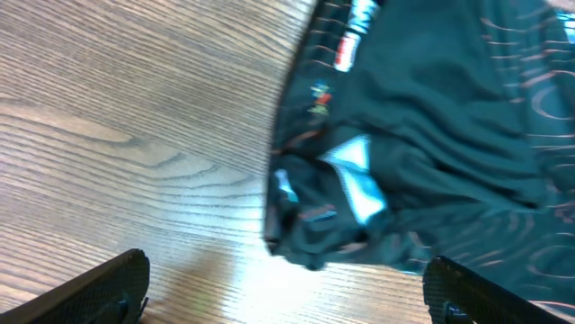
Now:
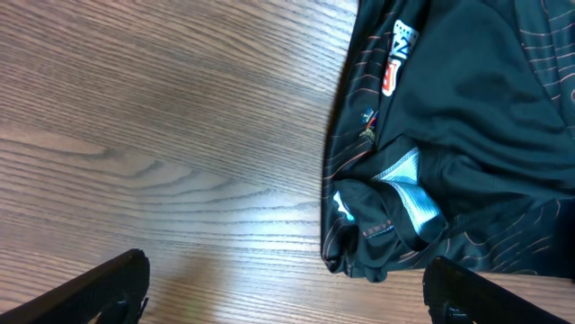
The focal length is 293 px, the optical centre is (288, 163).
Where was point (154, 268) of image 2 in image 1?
[167, 259]
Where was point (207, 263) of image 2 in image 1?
[219, 257]
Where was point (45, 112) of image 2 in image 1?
[76, 97]
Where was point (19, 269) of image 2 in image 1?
[39, 249]
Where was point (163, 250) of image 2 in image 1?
[179, 242]
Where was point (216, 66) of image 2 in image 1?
[246, 62]
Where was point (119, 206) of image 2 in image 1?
[139, 195]
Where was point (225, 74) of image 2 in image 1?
[253, 71]
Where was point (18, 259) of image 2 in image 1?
[39, 239]
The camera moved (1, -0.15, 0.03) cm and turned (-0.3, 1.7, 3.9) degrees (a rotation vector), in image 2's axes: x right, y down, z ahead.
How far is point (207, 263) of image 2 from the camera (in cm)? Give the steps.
In image 1: (219, 257)
Lens distortion: small
With the camera's turn undone = (219, 257) rotated by (0.3, -1.7, -3.9) degrees = (216, 261)
Shift in x = 216 - 207 = 9 px, too small to triangulate
Depth: about 27.7 cm
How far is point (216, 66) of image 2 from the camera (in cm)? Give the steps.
In image 1: (246, 62)
Lens distortion: small
With the camera's turn undone = (246, 62) rotated by (0.3, -1.7, -3.9) degrees = (230, 63)
Shift in x = 230 - 216 = 14 px
Pixels from centre = 230 - 288 = -58 px
Depth = (focal length * move right - pixels from centre * move ahead) / shift = (293 * 1 - (-58) * 0.03) / 14 = (293 - (-1.74)) / 14 = 294.74 / 14 = 21.1 cm
